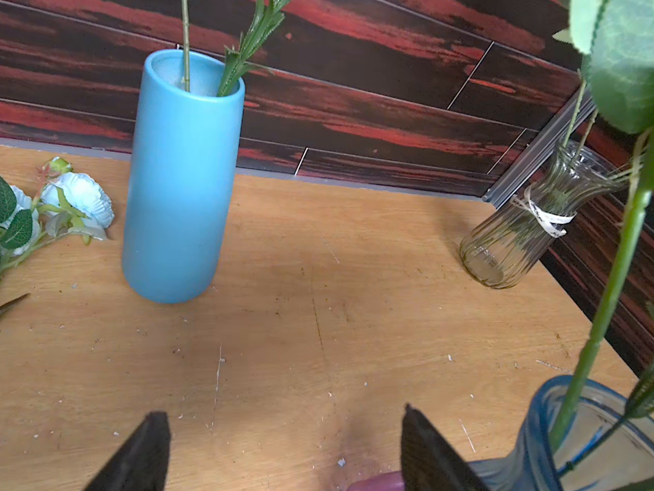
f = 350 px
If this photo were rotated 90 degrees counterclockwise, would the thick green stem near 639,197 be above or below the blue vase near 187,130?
above
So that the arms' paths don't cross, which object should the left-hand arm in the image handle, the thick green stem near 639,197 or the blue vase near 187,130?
the blue vase
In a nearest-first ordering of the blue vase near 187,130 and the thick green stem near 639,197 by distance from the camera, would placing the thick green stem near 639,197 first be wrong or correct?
correct
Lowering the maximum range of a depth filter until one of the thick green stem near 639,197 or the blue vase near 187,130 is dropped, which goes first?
the blue vase
